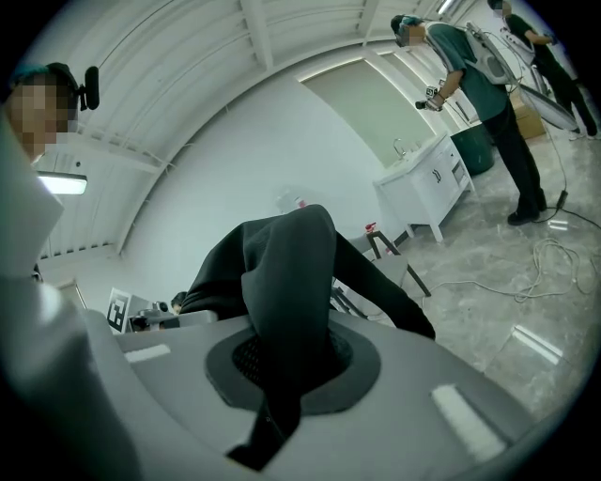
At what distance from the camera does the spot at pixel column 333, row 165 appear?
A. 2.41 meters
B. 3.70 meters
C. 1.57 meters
C

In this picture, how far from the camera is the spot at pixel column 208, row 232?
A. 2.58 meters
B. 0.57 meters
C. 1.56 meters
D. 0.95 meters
C

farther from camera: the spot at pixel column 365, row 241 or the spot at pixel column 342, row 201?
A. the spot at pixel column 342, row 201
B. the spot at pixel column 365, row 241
A

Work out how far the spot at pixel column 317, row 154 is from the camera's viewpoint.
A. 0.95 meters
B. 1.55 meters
B

